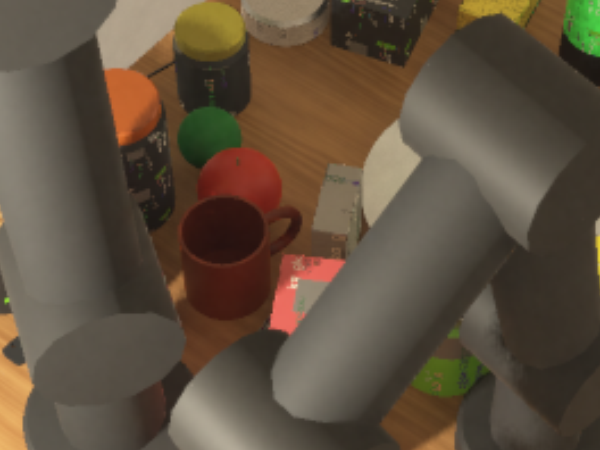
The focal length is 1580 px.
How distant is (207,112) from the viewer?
54.66 inches

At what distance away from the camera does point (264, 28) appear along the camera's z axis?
4.893 feet

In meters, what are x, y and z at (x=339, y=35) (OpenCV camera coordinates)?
(0.038, -0.180, 1.494)

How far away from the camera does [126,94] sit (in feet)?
4.24

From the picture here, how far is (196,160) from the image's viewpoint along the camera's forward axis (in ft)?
4.56

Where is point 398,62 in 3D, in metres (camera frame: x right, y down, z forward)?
(0.094, -0.154, 1.490)

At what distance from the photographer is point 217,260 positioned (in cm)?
135.8

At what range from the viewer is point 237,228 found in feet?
4.39

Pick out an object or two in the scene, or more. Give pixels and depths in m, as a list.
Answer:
- jar (212,57): 1.384 m

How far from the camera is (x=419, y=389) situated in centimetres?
127.7

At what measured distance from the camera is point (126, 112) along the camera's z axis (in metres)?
1.28
